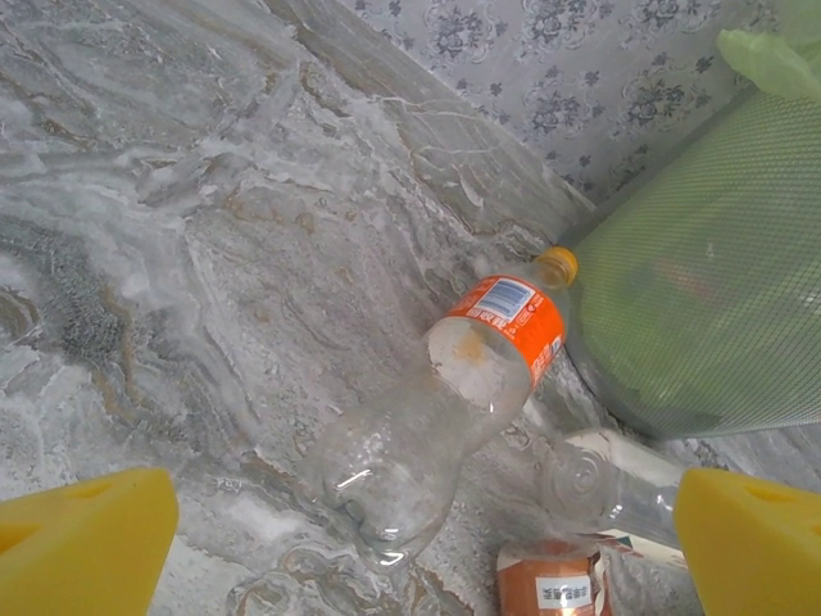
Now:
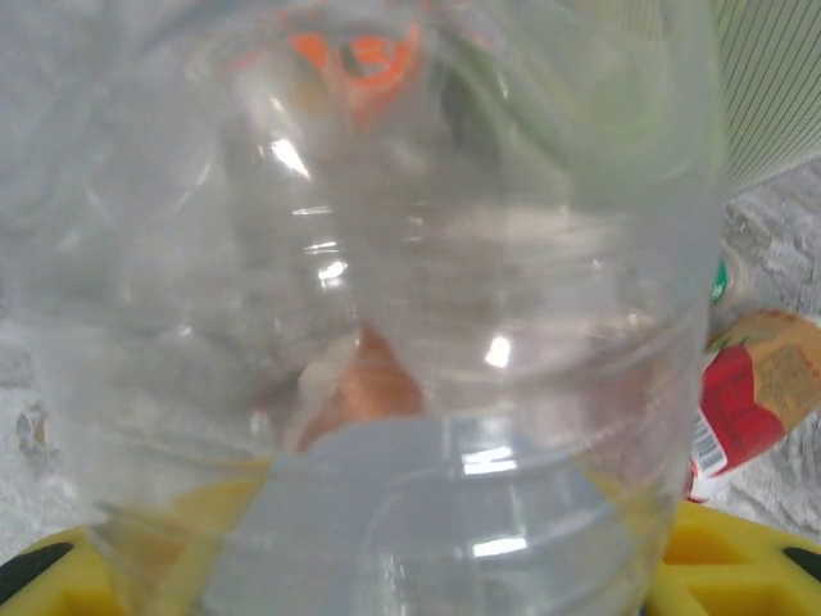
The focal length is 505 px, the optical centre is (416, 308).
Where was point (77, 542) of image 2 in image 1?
on the gripper
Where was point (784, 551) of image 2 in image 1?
on the gripper
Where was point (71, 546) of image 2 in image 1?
on the gripper
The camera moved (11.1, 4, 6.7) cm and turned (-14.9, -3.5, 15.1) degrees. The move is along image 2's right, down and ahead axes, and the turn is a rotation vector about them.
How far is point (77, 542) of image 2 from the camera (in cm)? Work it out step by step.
Same point in image 1: it moves with the camera, so can't triangulate
Estimated depth ≈ 6.5 cm
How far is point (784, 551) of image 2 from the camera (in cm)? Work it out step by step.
Same point in image 1: it moves with the camera, so can't triangulate
Estimated depth ≈ 6.1 cm
